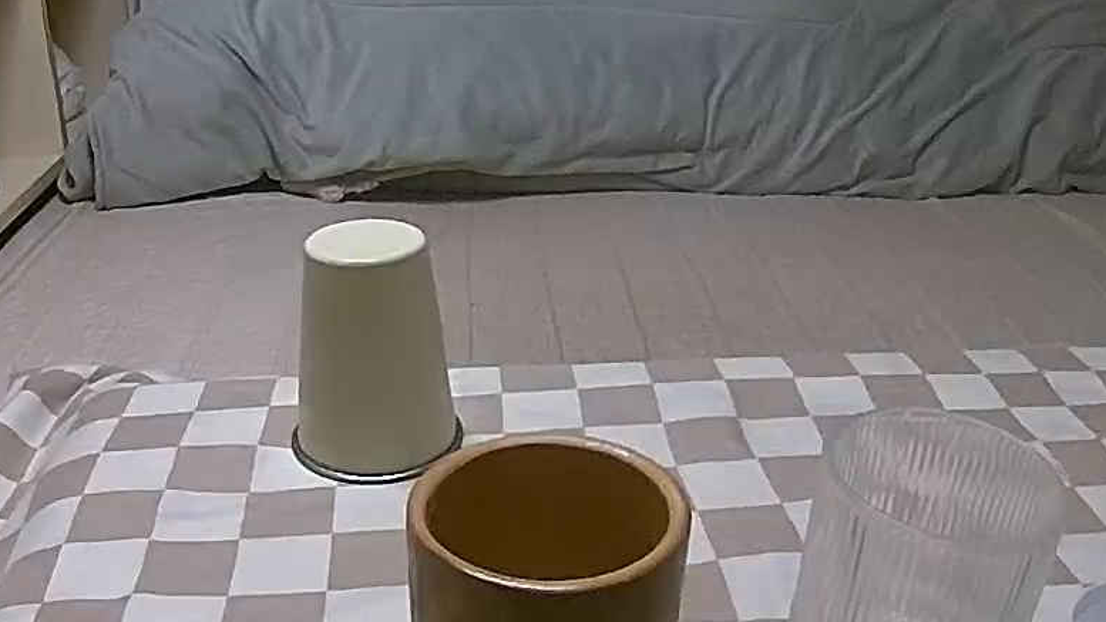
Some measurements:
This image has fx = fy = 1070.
(1) With respect to the picture, does the cream cup head down or up to reach the checkered cloth near <194, 544>?
A) down
B) up
Solution: A
(2) Is the cream cup narrow enough for the robot's fingers, which open to 10cm?
A) Yes
B) No
Solution: A
(3) Getting the cream cup to the checkered cloth near <194, 544> means moving it which way on screen, right or left?
A) right
B) left
Solution: B
